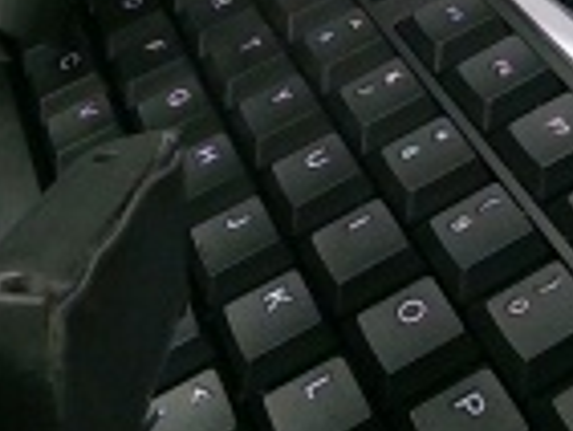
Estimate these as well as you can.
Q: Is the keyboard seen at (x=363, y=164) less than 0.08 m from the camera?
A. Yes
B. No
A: B.
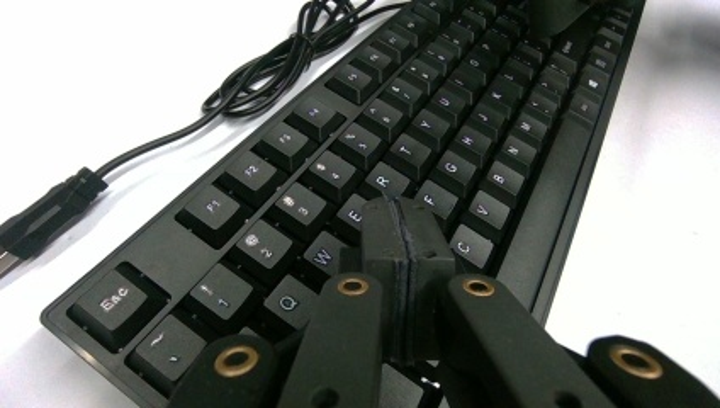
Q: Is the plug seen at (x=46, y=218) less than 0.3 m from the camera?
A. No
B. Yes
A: B.
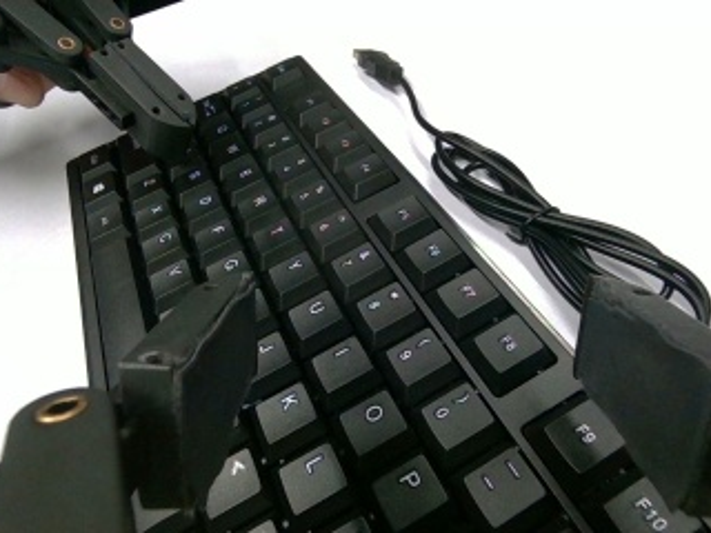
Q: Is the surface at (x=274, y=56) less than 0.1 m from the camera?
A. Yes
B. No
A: B.
